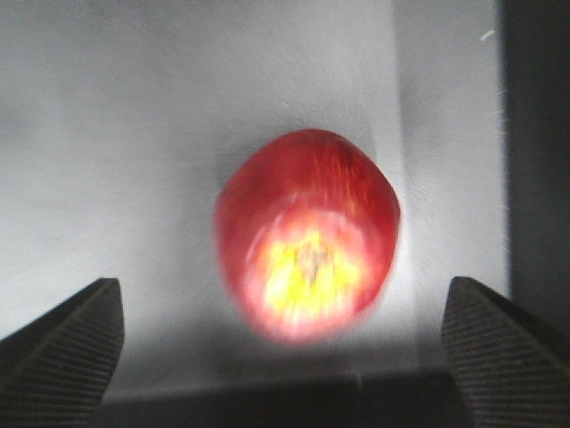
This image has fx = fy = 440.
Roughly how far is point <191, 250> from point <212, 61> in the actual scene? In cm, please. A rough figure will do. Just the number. 9
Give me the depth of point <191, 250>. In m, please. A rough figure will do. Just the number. 0.21
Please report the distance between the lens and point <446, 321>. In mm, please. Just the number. 115
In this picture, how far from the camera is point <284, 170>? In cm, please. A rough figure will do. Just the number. 14
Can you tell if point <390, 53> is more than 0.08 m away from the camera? Yes
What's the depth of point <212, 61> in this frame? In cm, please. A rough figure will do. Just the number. 19
